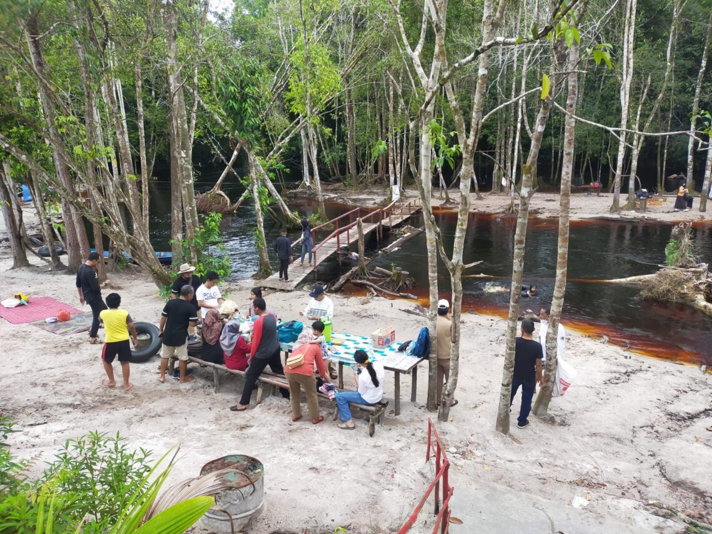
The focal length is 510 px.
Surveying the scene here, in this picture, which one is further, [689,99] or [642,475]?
[689,99]

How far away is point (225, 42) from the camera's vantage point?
16656mm

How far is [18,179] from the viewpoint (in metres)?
14.5

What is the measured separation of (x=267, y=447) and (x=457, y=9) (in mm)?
22486

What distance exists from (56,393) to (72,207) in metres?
7.32

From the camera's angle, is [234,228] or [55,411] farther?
[234,228]

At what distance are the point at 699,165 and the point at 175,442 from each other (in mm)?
37886

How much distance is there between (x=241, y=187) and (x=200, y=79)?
25.1m

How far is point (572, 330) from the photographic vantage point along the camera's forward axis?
457 inches

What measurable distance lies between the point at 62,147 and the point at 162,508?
8199 millimetres

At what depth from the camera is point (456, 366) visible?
644 centimetres

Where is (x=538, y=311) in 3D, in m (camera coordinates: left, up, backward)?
(-4.58, -1.13, -12.75)

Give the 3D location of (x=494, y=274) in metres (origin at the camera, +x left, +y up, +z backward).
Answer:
(-4.49, -0.24, -16.39)

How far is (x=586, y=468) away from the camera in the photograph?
19.0 feet

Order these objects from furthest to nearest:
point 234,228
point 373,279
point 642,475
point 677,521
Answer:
point 234,228
point 373,279
point 642,475
point 677,521

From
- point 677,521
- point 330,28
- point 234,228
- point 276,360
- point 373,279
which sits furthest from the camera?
point 330,28

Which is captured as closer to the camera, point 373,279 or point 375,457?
point 375,457

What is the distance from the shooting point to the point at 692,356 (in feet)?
33.9

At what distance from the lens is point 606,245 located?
1931 cm

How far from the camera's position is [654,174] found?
3706 cm

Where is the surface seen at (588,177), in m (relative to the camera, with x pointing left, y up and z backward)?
(-17.63, 6.82, -38.41)

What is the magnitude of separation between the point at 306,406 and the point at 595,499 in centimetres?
353

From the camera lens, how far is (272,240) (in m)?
22.8
